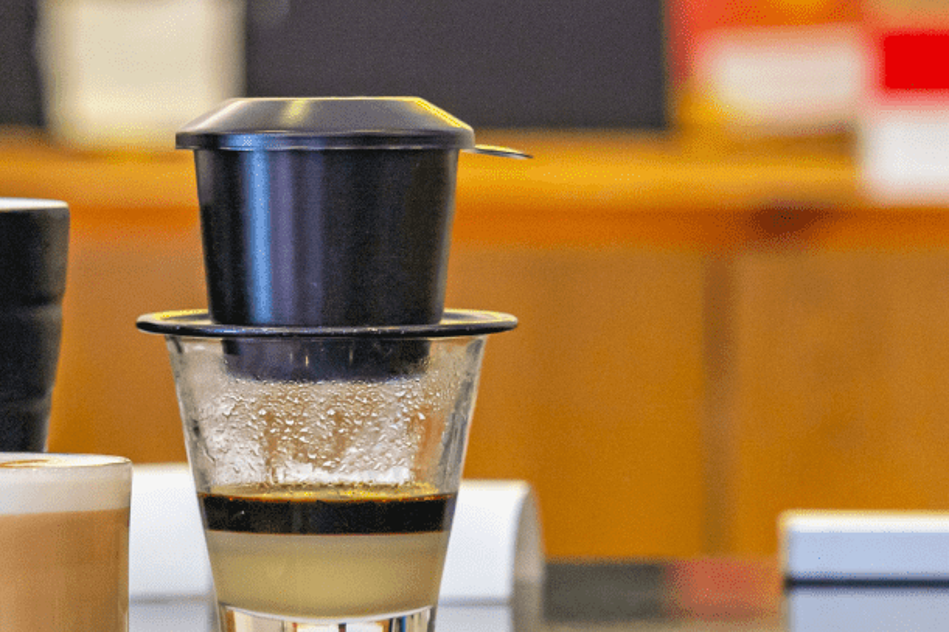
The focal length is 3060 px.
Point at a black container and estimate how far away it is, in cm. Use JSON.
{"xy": [326, 222], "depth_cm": 80.7}
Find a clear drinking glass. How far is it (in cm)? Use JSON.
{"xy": [326, 489], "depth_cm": 81.0}
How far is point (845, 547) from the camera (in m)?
1.083
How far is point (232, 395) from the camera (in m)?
0.814
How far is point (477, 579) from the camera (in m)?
1.022
